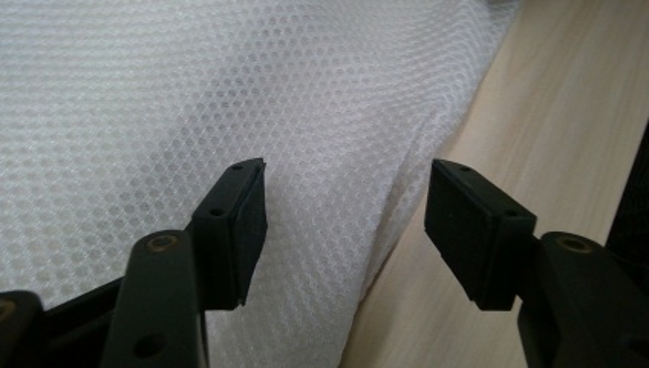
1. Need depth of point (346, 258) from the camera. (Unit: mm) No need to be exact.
118
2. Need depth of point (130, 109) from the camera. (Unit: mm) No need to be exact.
123
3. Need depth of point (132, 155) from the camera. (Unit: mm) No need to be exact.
120
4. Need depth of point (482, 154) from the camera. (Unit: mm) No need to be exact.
136
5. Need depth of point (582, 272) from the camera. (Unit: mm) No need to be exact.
62
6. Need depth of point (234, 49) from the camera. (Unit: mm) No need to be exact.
131
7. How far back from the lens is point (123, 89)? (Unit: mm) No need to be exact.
124
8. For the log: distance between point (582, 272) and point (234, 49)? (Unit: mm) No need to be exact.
129
